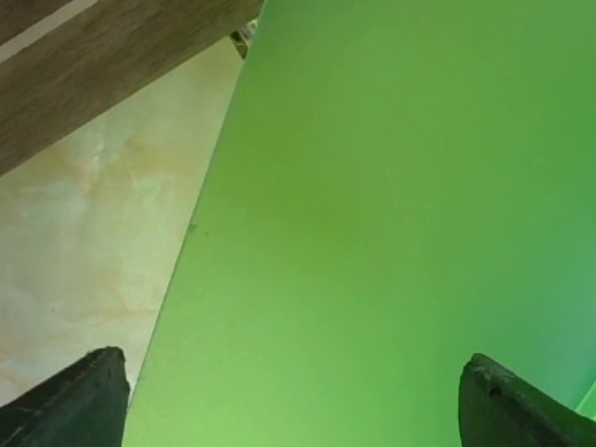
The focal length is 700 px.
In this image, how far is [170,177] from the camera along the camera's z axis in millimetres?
217

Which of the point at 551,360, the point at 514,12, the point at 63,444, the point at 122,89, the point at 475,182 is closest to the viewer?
the point at 63,444

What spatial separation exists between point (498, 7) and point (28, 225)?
0.503 feet

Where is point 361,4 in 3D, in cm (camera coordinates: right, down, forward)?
(1.7, -5.8, 19.3)

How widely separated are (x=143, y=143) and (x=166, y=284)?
0.05m

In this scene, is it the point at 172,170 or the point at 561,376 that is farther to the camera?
the point at 561,376

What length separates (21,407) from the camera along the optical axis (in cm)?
10.8

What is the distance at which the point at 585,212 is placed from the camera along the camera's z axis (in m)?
0.26

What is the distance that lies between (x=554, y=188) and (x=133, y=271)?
147 mm

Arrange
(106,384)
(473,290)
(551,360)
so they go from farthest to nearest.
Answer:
(551,360) → (473,290) → (106,384)

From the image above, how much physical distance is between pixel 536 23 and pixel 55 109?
0.457 feet

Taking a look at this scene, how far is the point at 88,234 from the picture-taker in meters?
0.22

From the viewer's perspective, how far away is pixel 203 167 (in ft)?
0.71

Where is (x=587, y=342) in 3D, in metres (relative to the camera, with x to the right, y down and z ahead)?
(0.121, 0.050, 0.290)

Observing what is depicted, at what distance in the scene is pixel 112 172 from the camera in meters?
0.21

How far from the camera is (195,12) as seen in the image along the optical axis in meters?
0.17

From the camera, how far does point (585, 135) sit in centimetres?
24.0

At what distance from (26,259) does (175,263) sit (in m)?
0.05

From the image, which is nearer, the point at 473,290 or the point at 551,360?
the point at 473,290

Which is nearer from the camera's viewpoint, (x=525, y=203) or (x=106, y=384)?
(x=106, y=384)

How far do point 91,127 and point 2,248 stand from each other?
0.160 feet

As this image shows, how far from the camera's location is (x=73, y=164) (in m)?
0.21

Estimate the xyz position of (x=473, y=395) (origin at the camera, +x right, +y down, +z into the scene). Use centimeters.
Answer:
(3.4, 3.4, 13.4)
